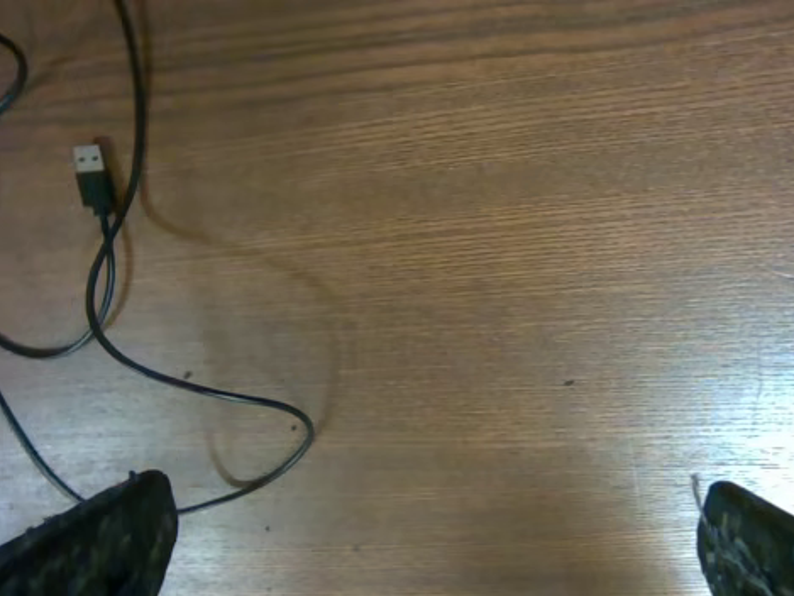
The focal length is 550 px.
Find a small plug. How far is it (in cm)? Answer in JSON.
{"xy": [92, 171], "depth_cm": 27.7}
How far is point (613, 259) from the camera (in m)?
0.250
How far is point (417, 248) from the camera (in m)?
0.262
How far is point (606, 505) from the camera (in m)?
0.273
